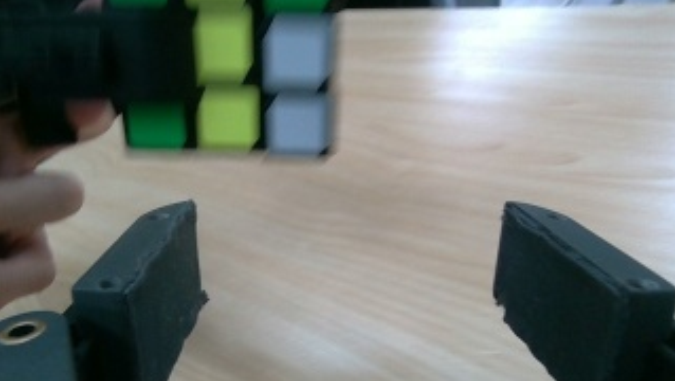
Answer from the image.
Q: Is the cube @ (227, 53) in front of the spot at pixel (671, 111), as seen from the camera?
[A] No
[B] Yes
A: [B] Yes
Q: Is the spot at pixel (494, 316) in front of the spot at pixel (489, 200), as seen from the camera?
[A] Yes
[B] No
A: [A] Yes
Q: Is the spot at pixel (508, 49) in front of the spot at pixel (578, 339), as seen from the camera?
[A] Yes
[B] No
A: [B] No
Q: Is the spot at pixel (644, 341) in front of the spot at pixel (225, 257), as seen from the camera?
[A] No
[B] Yes
A: [B] Yes
